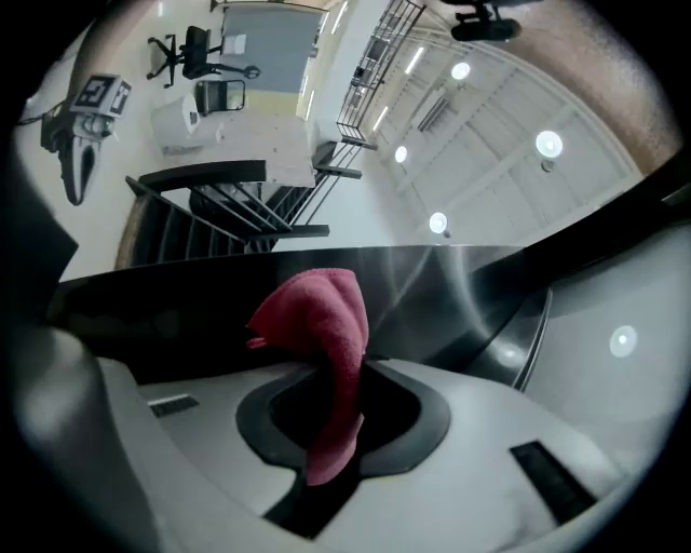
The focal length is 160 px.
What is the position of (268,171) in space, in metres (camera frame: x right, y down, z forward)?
(-0.817, -1.042, 1.443)

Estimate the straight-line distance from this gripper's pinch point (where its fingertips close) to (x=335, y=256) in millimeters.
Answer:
99

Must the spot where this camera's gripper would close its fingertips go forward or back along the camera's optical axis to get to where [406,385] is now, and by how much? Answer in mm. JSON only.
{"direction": "back", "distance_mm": 44}

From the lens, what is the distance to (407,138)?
4.234 metres

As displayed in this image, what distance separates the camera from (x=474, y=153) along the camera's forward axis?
284.7cm

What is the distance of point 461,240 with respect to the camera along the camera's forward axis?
368.2 cm

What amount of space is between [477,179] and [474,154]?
66.2cm

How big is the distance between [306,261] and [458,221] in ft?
15.671

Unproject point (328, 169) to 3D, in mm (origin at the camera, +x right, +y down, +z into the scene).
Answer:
(-354, -2005, 2879)

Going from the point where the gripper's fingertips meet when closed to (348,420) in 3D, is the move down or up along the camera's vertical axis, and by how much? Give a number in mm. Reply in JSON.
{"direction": "down", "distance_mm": 49}

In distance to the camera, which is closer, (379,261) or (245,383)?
(245,383)

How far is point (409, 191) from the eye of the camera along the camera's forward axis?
15.880 feet

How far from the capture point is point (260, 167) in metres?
1.150

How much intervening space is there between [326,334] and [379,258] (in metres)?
0.129

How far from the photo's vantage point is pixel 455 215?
3737 millimetres

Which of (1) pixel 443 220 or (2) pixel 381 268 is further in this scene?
(1) pixel 443 220

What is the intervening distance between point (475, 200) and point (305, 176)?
13.129ft

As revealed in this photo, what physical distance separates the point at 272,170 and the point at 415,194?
179.85 inches

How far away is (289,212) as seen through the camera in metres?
2.579

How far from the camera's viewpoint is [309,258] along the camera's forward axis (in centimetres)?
16.5

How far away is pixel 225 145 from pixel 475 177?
16.087 ft

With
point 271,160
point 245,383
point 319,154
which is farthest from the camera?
point 319,154

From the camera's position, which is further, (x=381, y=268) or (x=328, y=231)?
(x=328, y=231)

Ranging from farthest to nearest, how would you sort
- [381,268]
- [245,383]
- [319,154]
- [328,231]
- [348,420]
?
[319,154], [328,231], [381,268], [348,420], [245,383]

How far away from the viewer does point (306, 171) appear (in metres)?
1.628

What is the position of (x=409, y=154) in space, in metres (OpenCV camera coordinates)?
(2.008, -3.712, 4.360)

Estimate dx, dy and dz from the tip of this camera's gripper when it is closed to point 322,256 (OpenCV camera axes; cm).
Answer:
(-1.9, -6.9, 6.5)
